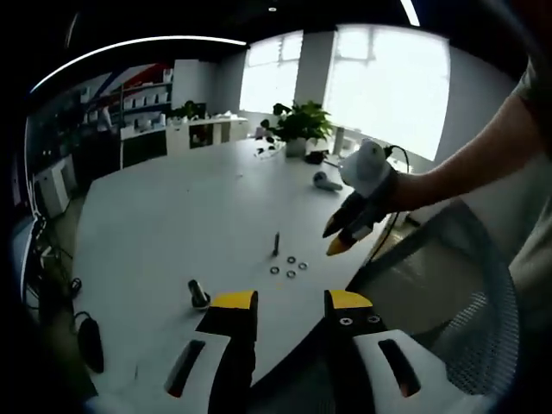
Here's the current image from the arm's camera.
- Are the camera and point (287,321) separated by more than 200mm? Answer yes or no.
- Yes.
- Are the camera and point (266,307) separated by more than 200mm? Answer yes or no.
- Yes.
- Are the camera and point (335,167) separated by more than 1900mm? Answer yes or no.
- No.
